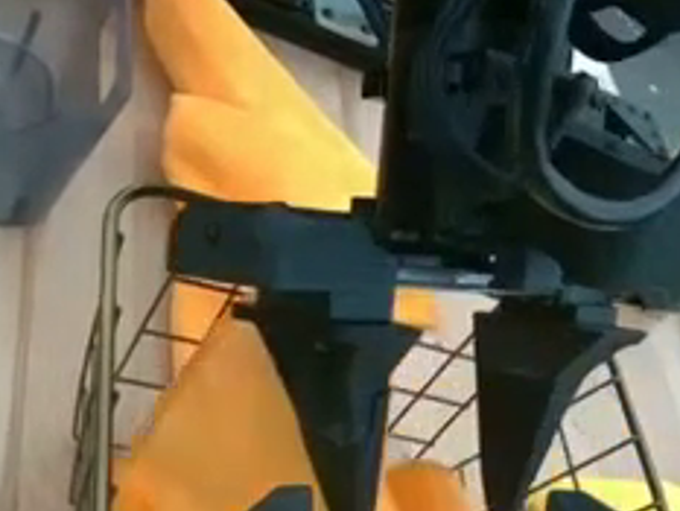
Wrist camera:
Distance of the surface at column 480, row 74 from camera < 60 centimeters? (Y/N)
Y.
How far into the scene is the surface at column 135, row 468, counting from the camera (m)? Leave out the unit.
0.31
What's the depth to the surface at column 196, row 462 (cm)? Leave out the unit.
31
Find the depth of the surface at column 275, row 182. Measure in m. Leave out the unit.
0.48
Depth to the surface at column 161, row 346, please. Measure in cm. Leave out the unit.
42
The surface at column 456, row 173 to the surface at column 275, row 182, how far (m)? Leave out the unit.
0.23
